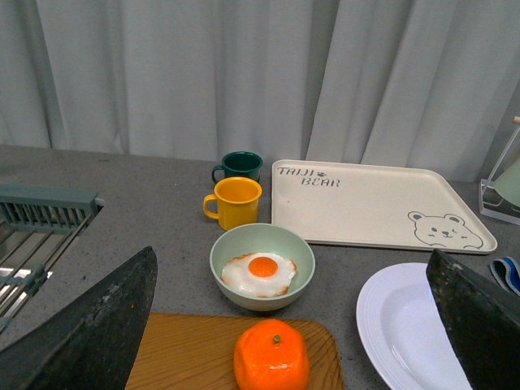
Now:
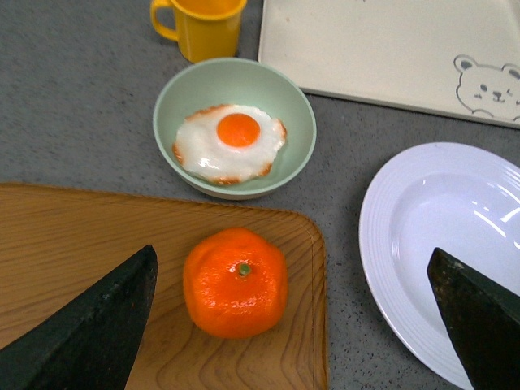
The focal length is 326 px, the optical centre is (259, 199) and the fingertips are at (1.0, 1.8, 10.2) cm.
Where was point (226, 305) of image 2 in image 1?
[265, 366]
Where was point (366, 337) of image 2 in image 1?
out of view
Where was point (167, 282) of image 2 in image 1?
[219, 373]
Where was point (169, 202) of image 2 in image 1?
[218, 317]
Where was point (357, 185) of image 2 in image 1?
[353, 301]
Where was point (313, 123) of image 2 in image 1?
[312, 257]
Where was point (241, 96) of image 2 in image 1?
[263, 246]
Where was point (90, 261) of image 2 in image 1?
[164, 359]
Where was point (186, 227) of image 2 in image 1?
[231, 333]
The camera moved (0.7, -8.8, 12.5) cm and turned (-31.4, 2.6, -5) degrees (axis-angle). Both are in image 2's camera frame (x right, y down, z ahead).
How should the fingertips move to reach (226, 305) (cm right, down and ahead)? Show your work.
Match in image 1: (265, 366)
Lens distortion: small
With the camera's turn undone = (265, 366) rotated by (31.4, -2.6, 5) degrees = (244, 174)
Disparity in y = 174 − 305 = -131 px
Pixels from centre = 174 − 199 = -25 px
Depth = (focal length × move down − pixels from centre × move ahead) / disparity = (326 × (-8.8) − (-25) × 12.5) / (-131) = (-2868.8 − (-312.5)) / (-131) = -2556.3 / (-131) = 19.5 cm
Right of the camera = (x − centre x) × depth / focal length = (226 − 259) × 19.5 / 326 = -2.0 cm
Down from the camera = (y − centre y) × depth / focal length = (305 − 199) × 19.5 / 326 = 6.3 cm
Offset = (right, down, depth) − fingertips = (-2.0, 6.3, 19.5) − (1.0, 1.8, 10.2) = (-3.0, 4.5, 9.3) cm
Between the fingers? no
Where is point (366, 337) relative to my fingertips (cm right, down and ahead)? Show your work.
Match in image 1: out of view, so can't triangulate
Estimated depth ≈ 26.6 cm
Right of the camera ≈ 8.8 cm
Down from the camera ≈ 11.4 cm
Offset = (right, down, depth) − fingertips = (8.8, 11.4, 26.6) − (1.0, 1.8, 10.2) = (7.8, 9.6, 16.4) cm
Between the fingers? no
